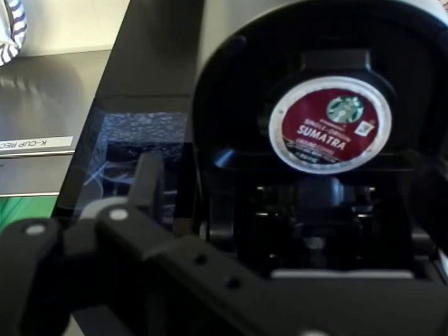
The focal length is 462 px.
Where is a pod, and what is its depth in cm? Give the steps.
Position in the image: (331, 126)
Edges: (268, 124), (391, 124)
Apparent span = 391 - 268 = 123 px
True span ~ 5.1 cm
Distance = focal length * true span / apparent span = 462 * 5.1 / 123 = 19.2 cm
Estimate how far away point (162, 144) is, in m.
0.287
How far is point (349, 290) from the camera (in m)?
0.092
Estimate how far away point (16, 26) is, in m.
0.489
